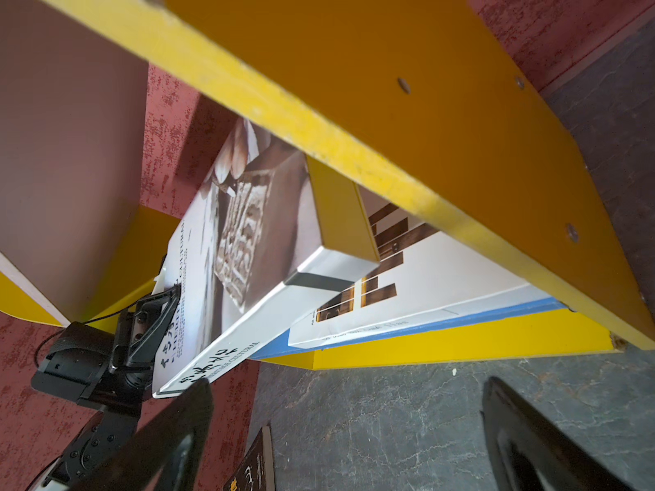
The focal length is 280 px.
Query: I need to know if the spot at (226, 314) is closer than 0.08 meters to the camera.
A) Yes B) No
Result: B
Query: Which would the camera see as farther away: the spot at (245, 424) or the spot at (627, 161)?
A) the spot at (627, 161) B) the spot at (245, 424)
Result: B
Query: nearer the camera? the spot at (402, 228) or the spot at (202, 205)
A) the spot at (202, 205) B) the spot at (402, 228)
Result: B
Query: Give me the depth of the spot at (651, 396).
A) 0.11 meters B) 0.19 meters
Result: B
Query: What depth does the camera see the spot at (590, 300) at?
A) 0.13 meters B) 0.27 meters C) 0.06 meters D) 0.56 meters
Result: A
